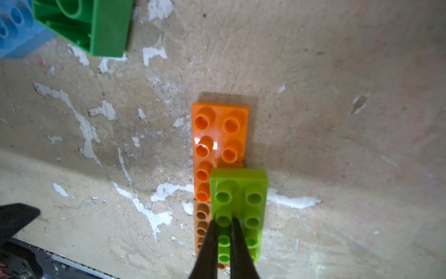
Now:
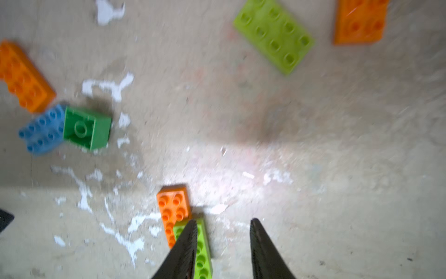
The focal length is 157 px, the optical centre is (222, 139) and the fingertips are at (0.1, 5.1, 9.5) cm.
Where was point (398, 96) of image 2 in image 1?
out of view
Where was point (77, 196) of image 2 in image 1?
[78, 138]
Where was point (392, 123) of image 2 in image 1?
out of view
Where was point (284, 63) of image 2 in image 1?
out of view
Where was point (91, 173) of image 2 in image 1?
[97, 106]
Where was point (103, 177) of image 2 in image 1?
[116, 115]
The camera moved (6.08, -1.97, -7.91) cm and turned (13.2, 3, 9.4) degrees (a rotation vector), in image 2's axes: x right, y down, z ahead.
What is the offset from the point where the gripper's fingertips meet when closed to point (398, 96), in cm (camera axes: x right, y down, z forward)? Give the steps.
In image 1: out of view, so can't triangulate
Estimated depth ≈ 13.8 cm
Right of the camera ≈ 15.6 cm
Down from the camera ≈ -3.5 cm
Offset = (right, down, depth) − fingertips = (15.6, -3.5, 13.8) − (0.1, 5.1, 9.5) = (15.5, -8.6, 4.3) cm
Between the fingers? no
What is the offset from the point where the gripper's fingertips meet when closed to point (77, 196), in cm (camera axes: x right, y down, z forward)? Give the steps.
In image 1: (78, 138)
Lens distortion: small
With the camera's turn undone = (78, 138) rotated by (-13.2, -3, -9.4) degrees = (60, 203)
Disparity in x = 60 − 77 = -17 px
Pixels from centre = 60 − 222 = -162 px
Depth = (focal length × move right − pixels from centre × move ahead) / disparity = (157 × 6.08 − (-162) × (-7.91)) / (-17) = (954.56 − 1281.42) / (-17) = -326.86 / (-17) = 19.2 cm
Right of the camera ≈ -17.7 cm
Down from the camera ≈ 6.6 cm
Offset = (right, down, depth) − fingertips = (-17.7, 6.6, 19.2) − (0.1, 5.1, 9.5) = (-17.8, 1.5, 9.7) cm
Between the fingers? no
